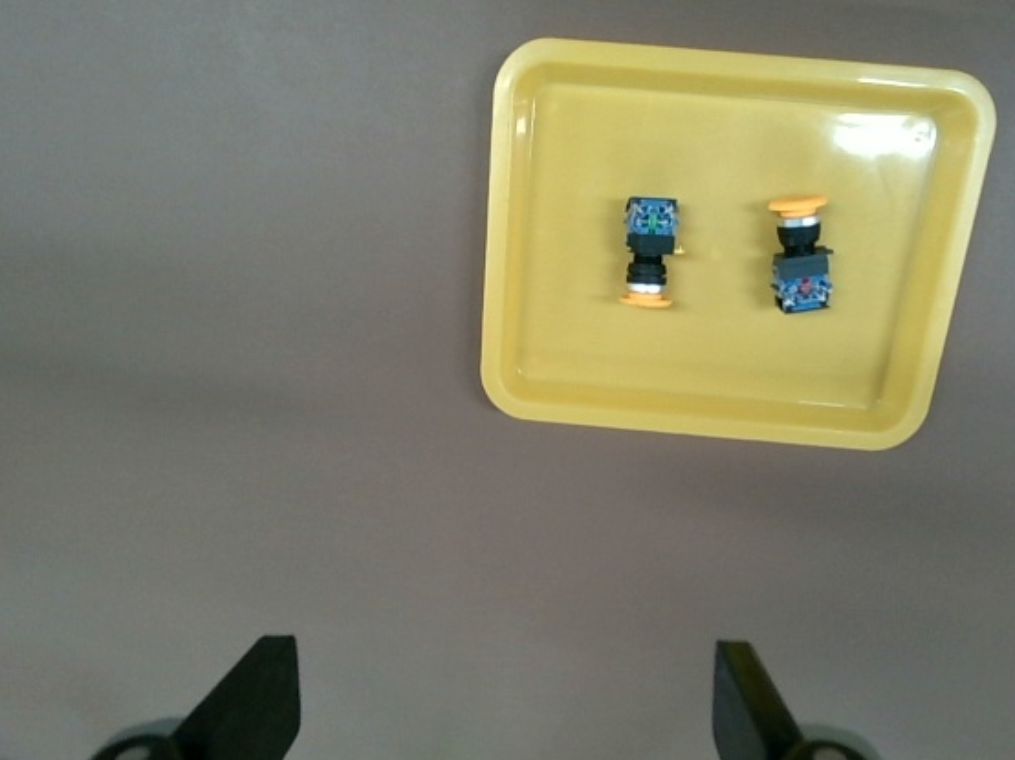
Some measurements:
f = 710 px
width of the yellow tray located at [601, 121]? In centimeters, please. About 33.3 cm
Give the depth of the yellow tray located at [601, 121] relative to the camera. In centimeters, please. About 50.1 cm
